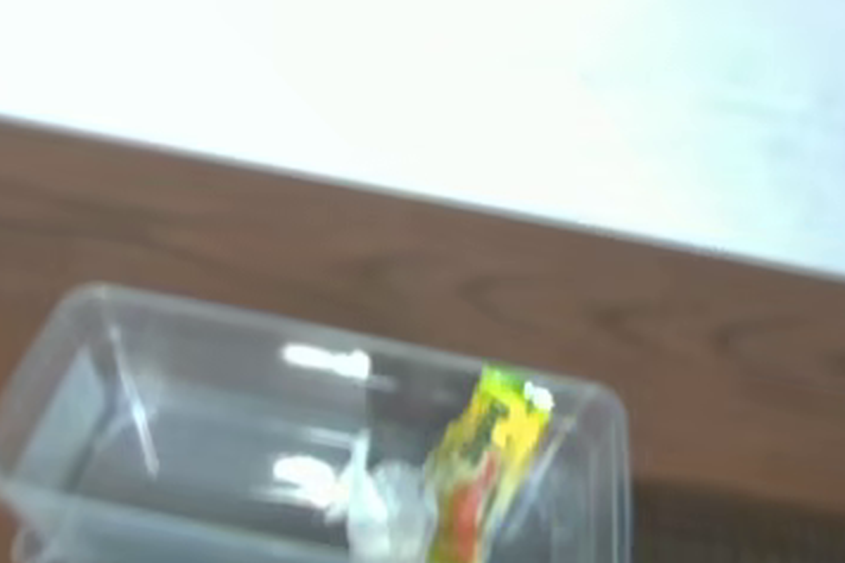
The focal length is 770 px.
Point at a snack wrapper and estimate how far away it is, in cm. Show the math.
Position in the image: (490, 440)
Opposite edges: (432, 452), (519, 492)
Size in pixels = sqrt((519 - 432)^2 + (492 - 452)^2) = 96 px
True size ≈ 5.4 cm
Distance = focal length * true size / size in pixels = 770 * 5.4 / 96 = 43.3 cm
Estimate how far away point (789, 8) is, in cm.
50.5
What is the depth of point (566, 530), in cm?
47.5
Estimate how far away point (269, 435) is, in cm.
50.4
